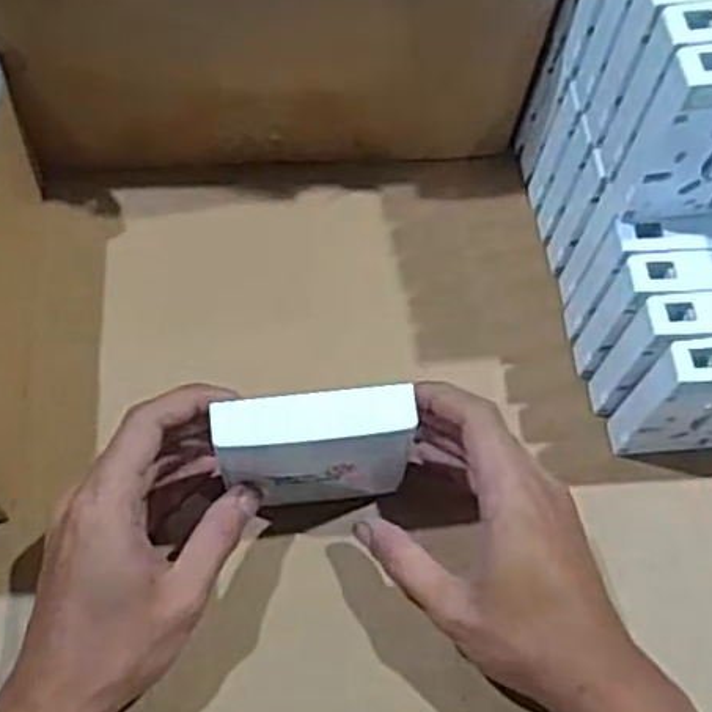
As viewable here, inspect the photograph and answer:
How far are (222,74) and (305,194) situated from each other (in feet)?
0.272

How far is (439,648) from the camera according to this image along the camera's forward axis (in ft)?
1.382

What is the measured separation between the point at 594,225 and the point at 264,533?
0.222 m

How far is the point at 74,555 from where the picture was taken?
0.362 meters

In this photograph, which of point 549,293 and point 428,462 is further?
point 549,293

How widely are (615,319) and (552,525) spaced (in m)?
0.115

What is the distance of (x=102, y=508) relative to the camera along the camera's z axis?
366mm

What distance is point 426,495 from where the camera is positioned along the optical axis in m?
0.460

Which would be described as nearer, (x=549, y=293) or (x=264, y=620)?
(x=264, y=620)

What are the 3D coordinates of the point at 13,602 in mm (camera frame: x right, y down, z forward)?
(-164, 118, 418)

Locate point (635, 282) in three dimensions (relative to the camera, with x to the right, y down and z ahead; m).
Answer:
(0.124, -0.032, 0.425)

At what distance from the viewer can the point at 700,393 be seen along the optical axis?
0.426 metres

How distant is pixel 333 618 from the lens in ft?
1.402

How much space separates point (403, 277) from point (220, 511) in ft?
0.598

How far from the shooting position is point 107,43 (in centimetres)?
47.6

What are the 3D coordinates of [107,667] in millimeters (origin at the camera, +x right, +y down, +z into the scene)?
(-101, 126, 357)

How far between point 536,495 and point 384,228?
0.203 metres

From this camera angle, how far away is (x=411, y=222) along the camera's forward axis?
535 millimetres

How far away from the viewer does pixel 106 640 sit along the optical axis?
0.358m

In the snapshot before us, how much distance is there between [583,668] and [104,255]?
328mm

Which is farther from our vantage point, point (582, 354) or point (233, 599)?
point (582, 354)
